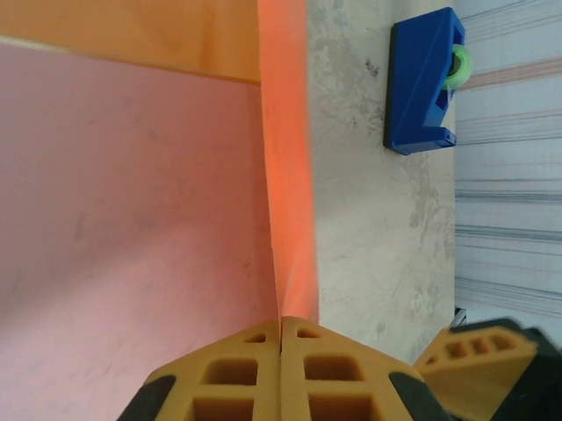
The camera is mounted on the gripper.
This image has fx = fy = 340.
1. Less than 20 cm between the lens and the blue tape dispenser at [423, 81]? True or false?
false
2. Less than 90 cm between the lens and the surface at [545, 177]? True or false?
true
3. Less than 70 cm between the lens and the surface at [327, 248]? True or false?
true
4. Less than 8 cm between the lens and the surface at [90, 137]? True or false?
false
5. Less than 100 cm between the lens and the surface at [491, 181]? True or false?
true
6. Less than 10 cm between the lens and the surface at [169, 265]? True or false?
false
